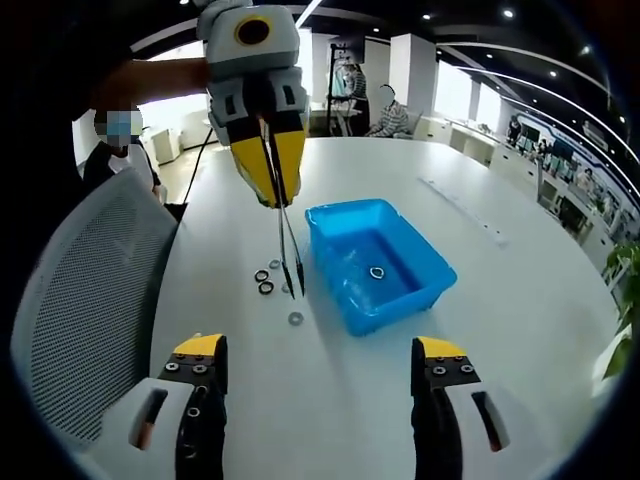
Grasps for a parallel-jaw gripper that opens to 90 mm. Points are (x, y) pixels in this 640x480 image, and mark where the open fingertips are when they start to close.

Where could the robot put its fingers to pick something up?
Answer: [[308, 272], [351, 267]]

